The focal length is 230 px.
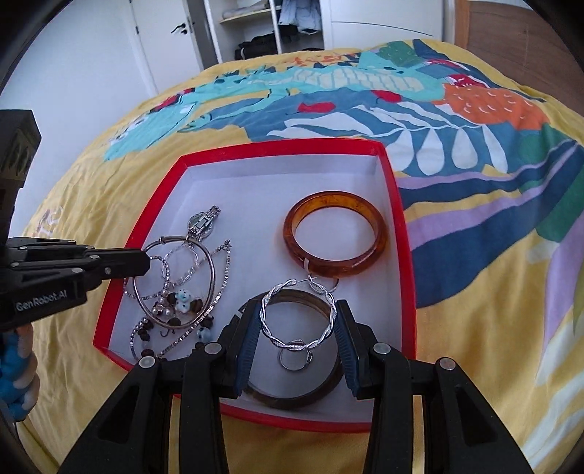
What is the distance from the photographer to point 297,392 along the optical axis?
4.39 inches

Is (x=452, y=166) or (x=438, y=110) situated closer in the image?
(x=452, y=166)

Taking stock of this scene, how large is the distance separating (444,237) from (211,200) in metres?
0.21

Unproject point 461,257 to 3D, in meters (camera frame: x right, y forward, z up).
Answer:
(0.122, 0.135, -0.006)

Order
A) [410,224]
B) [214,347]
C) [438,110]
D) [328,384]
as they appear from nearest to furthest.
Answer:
[214,347], [328,384], [410,224], [438,110]

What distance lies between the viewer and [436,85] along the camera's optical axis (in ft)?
1.10

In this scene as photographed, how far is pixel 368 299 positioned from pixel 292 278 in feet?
0.17

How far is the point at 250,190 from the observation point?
20.6 centimetres

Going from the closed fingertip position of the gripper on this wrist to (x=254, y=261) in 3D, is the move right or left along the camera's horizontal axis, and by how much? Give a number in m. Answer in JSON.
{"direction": "left", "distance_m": 0.032}

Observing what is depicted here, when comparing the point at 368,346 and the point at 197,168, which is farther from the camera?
the point at 197,168

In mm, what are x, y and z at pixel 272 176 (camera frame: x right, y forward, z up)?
(-24, 211, 71)

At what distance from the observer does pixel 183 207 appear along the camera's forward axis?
0.693 feet

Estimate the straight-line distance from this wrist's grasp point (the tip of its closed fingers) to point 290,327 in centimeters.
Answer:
1.4

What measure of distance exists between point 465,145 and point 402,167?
12.2cm

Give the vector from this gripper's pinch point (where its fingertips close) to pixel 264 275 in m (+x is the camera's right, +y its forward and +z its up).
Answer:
(-0.024, 0.027, 0.018)

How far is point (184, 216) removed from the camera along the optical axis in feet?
0.66

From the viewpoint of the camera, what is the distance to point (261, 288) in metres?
0.15

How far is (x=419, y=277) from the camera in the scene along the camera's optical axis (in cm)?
13.5

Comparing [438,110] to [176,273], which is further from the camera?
[438,110]

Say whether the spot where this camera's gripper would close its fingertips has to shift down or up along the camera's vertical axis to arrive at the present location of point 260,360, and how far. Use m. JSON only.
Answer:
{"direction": "down", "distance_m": 0.031}

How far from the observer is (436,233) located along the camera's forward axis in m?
0.15

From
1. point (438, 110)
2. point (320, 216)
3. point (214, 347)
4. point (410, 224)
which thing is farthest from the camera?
point (438, 110)

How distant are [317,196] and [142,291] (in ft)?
0.56

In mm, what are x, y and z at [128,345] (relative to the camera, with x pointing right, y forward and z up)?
(-139, 134, -80)

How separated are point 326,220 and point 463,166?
0.581 ft

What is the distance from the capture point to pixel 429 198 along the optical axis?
17.0 cm
